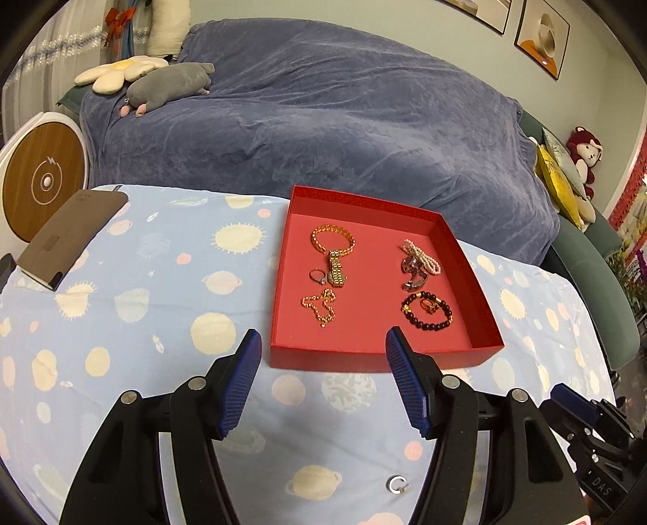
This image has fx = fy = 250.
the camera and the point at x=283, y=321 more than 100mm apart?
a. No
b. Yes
b
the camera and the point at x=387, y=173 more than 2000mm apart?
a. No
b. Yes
a
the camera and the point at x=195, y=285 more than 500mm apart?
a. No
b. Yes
a
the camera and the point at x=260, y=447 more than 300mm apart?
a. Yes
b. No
b
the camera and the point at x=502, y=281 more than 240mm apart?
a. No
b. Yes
b
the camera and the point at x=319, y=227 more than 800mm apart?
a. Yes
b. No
b
